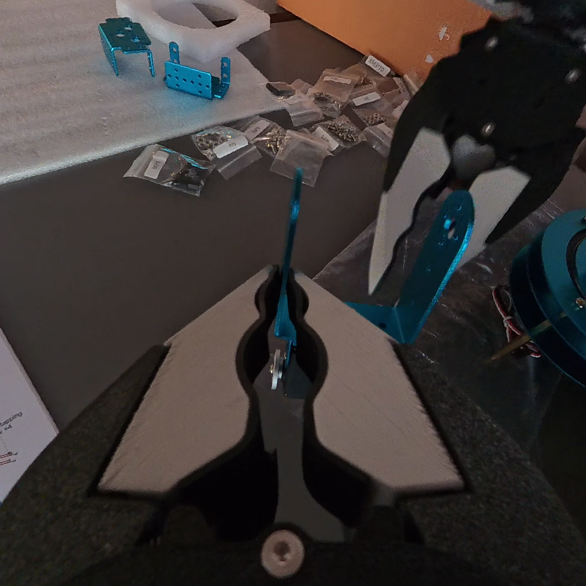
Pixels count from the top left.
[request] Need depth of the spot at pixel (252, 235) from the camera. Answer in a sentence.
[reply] Its depth is about 29.0 cm.
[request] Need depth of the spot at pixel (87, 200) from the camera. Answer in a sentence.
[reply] Its depth is about 28.2 cm.
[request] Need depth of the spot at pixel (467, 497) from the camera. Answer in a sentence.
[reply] Its depth is about 6.2 cm.
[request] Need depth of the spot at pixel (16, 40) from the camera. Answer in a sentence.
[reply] Its depth is about 36.1 cm.
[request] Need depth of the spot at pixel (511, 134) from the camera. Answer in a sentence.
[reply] Its depth is about 20.9 cm.
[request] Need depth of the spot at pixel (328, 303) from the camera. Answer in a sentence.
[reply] Its depth is about 11.1 cm.
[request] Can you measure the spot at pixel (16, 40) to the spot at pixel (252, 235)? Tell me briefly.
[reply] Estimated: 30.5 cm.
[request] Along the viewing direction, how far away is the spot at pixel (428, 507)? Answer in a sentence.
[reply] The spot at pixel (428, 507) sits about 6.0 cm away.
